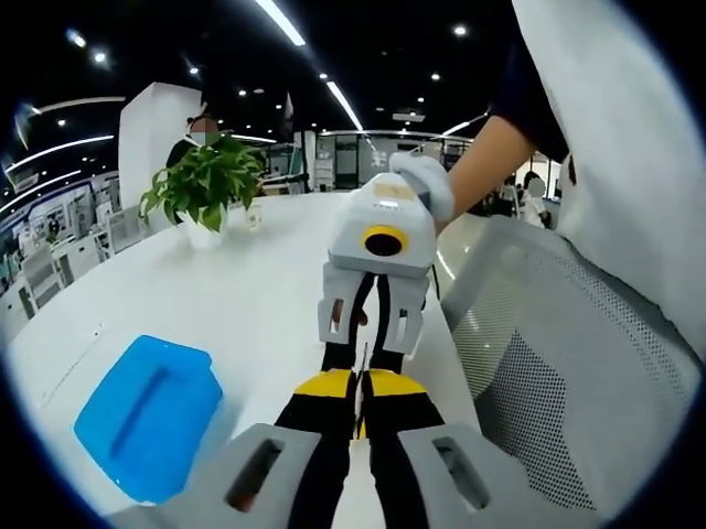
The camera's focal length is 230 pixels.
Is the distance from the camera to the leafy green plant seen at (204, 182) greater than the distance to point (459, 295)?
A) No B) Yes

B)

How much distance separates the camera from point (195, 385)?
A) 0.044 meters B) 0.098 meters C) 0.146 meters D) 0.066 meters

C)

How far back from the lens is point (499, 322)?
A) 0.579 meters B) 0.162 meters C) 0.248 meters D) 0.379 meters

C)

